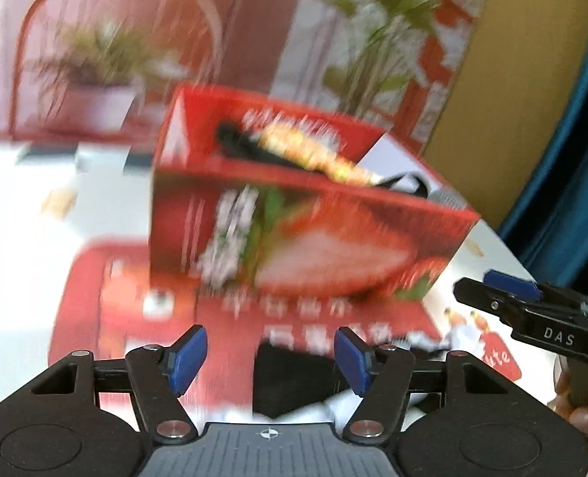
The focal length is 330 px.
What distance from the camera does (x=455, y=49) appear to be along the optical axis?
588 millimetres

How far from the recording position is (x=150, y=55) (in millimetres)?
484

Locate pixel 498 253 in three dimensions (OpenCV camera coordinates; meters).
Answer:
(0.422, 0.024, 0.575)

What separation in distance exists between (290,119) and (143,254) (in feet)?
0.858

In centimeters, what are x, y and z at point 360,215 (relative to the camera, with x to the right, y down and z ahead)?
(5.5, -1.9, 26.3)

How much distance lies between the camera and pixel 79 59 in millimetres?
439

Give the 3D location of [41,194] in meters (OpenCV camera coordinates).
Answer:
(-0.316, -0.060, 0.319)

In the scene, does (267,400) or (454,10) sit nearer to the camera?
(267,400)

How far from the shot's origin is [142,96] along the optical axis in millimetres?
530

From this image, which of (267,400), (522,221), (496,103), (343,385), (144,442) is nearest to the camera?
(144,442)

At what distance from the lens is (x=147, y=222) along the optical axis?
343 mm

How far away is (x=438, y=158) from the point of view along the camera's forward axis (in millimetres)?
750

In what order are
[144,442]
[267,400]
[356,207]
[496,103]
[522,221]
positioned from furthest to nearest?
[522,221] > [496,103] > [356,207] > [267,400] > [144,442]

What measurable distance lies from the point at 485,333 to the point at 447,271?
0.391 feet

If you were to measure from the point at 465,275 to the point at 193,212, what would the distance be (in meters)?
0.430

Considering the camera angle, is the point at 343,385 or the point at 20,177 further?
the point at 20,177

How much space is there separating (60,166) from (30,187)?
0.068 m

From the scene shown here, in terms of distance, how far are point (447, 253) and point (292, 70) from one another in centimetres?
45.6

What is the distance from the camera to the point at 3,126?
0.448 metres

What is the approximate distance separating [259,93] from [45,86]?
43.4 centimetres

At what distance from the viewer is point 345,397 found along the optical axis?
21.9 centimetres

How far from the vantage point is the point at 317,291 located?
0.315m

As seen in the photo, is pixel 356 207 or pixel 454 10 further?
pixel 454 10
